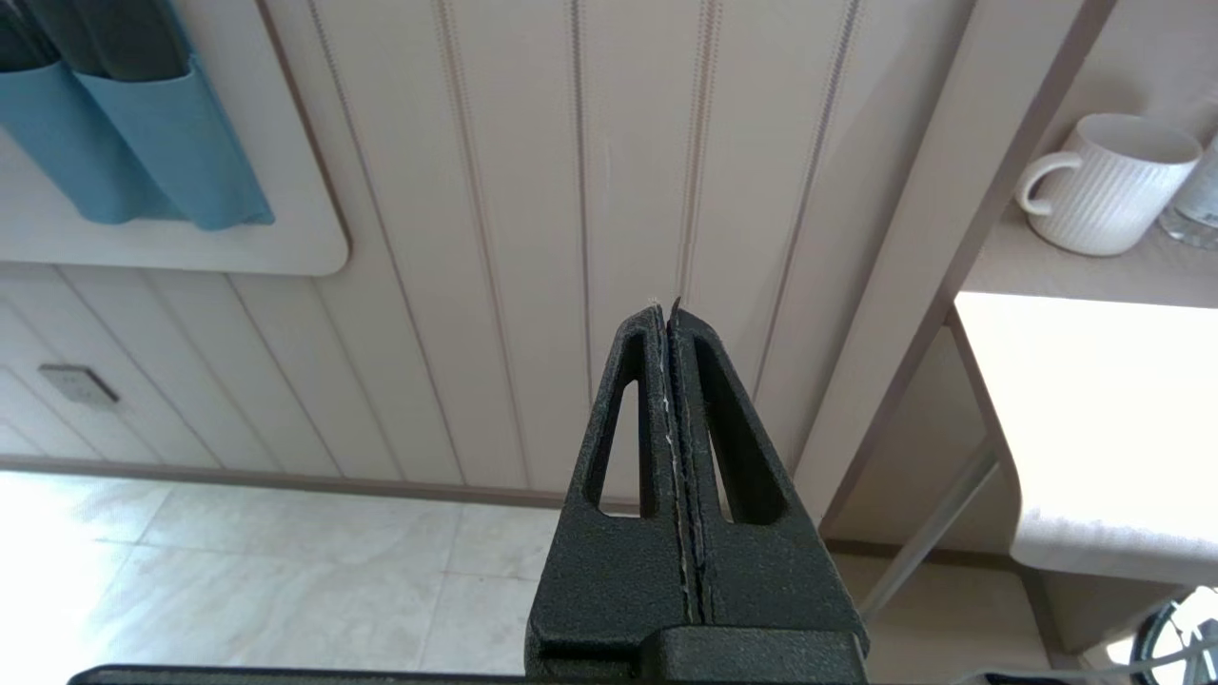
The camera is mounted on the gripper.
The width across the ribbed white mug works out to 0.09 m.
